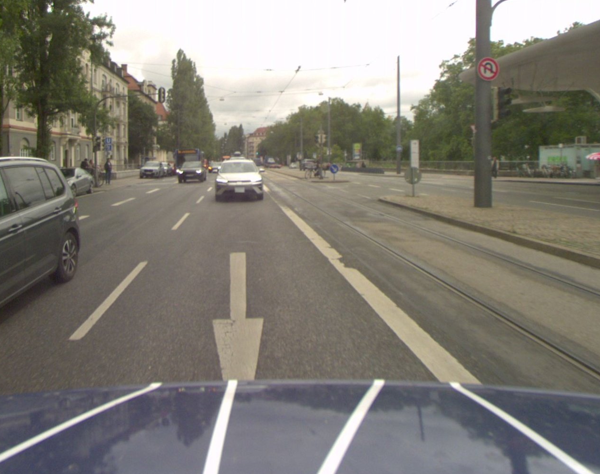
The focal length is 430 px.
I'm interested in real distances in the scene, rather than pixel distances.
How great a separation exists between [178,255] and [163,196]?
12860mm

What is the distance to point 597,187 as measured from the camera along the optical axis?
26.8 m

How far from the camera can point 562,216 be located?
1268 cm

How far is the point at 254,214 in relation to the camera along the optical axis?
1273 cm

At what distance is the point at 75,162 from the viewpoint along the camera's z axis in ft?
164

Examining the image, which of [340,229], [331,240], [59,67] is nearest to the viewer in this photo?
[331,240]

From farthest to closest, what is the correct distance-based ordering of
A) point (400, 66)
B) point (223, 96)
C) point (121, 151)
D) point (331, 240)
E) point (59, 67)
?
point (121, 151), point (223, 96), point (400, 66), point (59, 67), point (331, 240)

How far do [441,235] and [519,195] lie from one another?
12.8 m

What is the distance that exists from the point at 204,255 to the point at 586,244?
635 cm

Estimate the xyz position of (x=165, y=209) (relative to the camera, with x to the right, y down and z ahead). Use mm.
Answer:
(-4712, -932, 14393)

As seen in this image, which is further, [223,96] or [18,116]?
[223,96]

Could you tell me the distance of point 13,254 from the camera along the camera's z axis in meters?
4.04

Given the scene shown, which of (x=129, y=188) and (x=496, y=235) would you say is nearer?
(x=496, y=235)

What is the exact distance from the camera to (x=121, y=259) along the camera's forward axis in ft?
24.1

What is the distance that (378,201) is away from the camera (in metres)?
16.2

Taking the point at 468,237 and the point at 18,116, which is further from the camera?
the point at 18,116

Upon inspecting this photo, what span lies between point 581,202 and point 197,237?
1547 centimetres

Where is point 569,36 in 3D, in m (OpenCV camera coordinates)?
(10.47, -8.01, 17.91)

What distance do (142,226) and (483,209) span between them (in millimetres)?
8796

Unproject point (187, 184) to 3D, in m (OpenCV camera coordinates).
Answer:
(-7.60, -3.44, 27.79)

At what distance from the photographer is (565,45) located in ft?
60.5

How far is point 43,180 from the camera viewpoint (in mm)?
5018

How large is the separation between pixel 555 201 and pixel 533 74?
519 inches
